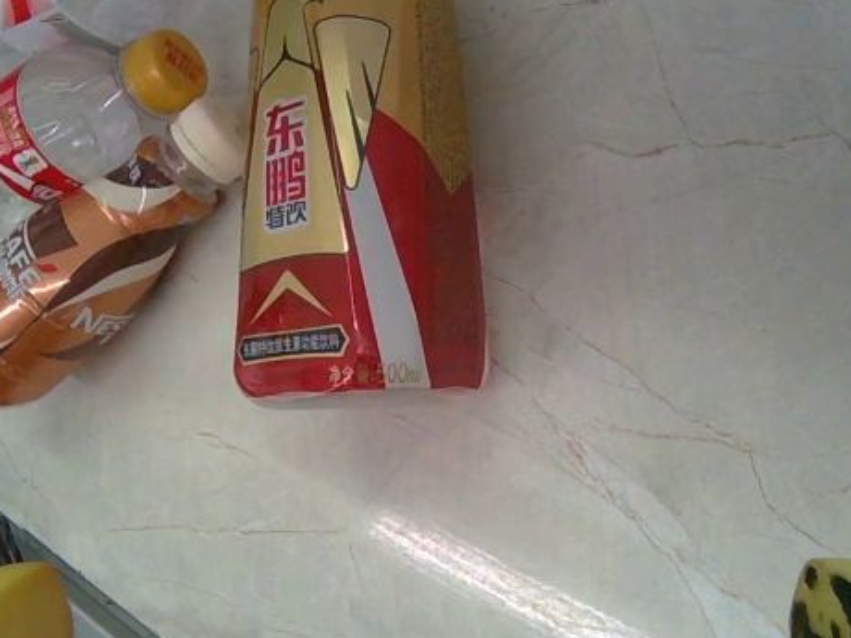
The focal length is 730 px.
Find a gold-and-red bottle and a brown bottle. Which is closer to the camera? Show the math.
Gold-and-red bottle: pixel (361, 158), depth ≈ 19.4 cm
Brown bottle: pixel (47, 289), depth ≈ 28.6 cm
Compare the depths: 19.4 < 28.6
Closer to the camera: gold-and-red bottle
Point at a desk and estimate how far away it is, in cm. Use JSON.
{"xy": [722, 250], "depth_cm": 20.2}
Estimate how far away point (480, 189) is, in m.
0.244
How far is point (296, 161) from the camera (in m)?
0.200
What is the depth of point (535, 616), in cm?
22.3
